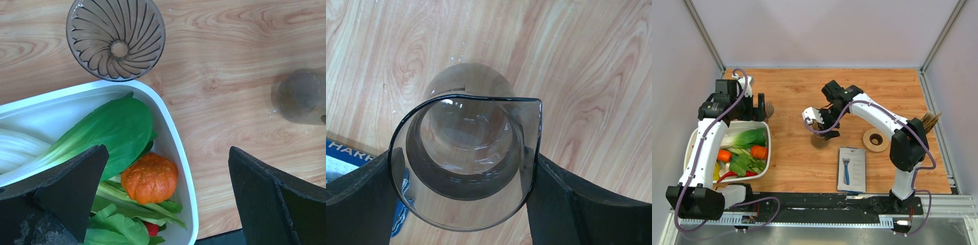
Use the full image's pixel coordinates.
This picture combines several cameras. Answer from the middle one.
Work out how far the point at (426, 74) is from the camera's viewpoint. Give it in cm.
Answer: 24.3 cm.
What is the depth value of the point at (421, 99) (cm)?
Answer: 24.8 cm.
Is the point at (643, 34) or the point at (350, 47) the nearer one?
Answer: The point at (350, 47).
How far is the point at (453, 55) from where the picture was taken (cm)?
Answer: 24.3 cm.
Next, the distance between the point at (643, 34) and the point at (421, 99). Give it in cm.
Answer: 23.4 cm.
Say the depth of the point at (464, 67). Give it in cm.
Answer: 24.7 cm.
